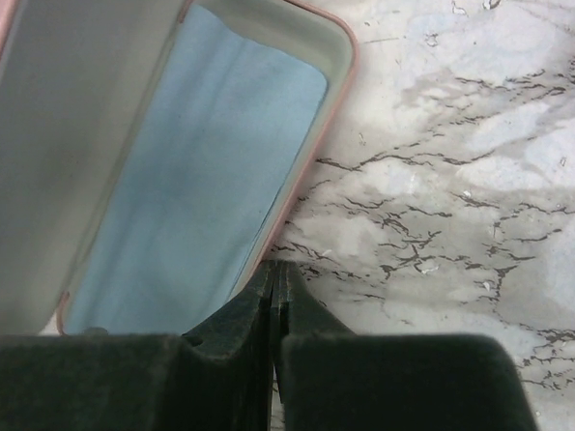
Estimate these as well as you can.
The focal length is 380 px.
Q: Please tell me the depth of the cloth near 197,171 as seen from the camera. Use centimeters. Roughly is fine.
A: 16 centimeters
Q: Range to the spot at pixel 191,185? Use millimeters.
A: 157 millimeters
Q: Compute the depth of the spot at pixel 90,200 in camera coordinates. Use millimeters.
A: 168 millimeters
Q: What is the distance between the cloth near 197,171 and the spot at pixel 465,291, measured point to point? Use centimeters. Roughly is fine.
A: 11 centimeters
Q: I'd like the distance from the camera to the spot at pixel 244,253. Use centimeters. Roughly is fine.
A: 15 centimeters
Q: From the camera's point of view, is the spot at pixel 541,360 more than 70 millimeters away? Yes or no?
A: yes
